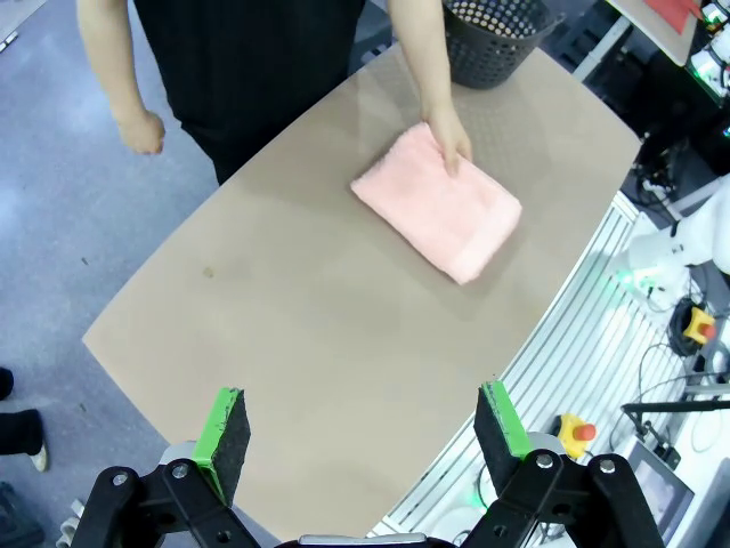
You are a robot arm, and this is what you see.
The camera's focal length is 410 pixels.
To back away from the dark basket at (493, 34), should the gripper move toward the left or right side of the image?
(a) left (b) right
a
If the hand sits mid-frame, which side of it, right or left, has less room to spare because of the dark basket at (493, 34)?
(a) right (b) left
a
